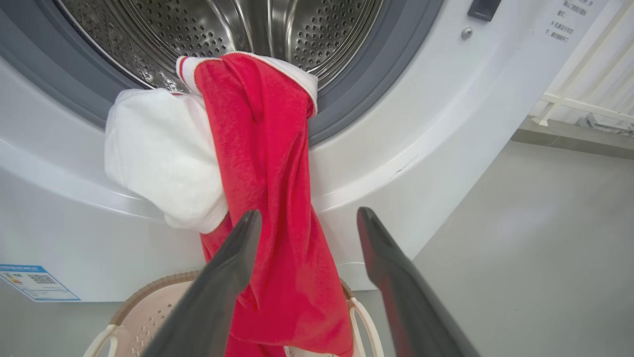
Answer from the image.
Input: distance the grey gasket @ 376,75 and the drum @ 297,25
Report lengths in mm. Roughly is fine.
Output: That's roughly 373 mm.
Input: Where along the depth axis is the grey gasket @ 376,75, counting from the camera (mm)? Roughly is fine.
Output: Depth: 201 mm.
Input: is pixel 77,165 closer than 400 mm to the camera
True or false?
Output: true
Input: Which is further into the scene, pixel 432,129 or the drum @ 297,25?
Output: Looks like the drum @ 297,25.
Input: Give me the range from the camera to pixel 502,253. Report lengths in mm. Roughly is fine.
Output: Somewhere near 673 mm.
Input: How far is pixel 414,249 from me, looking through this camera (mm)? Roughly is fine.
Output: Around 367 mm.
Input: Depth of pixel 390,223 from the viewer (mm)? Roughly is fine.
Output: About 312 mm from the camera.
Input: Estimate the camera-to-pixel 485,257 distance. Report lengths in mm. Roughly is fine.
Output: Roughly 635 mm.
